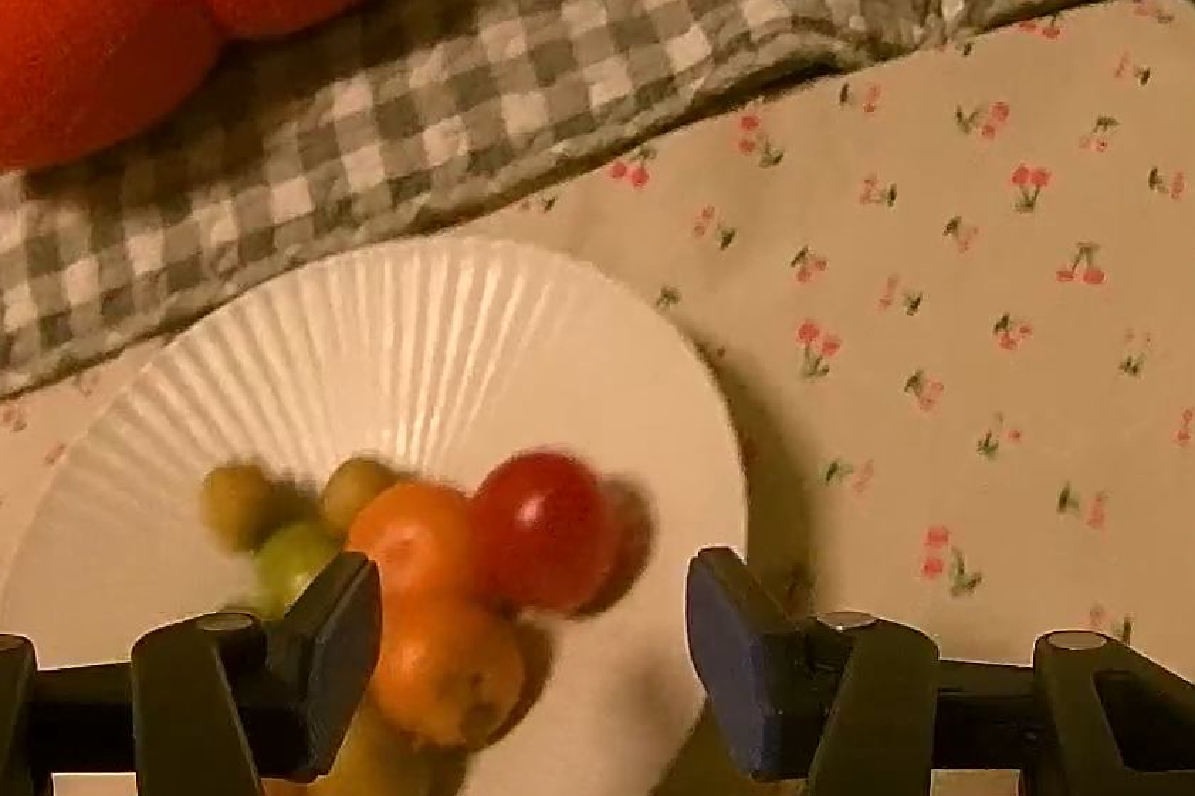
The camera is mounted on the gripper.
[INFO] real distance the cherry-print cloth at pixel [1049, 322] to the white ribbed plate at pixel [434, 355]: 17.5 cm
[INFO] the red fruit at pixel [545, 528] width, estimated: 3.3 cm
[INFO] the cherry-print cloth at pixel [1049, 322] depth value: 27.0 cm
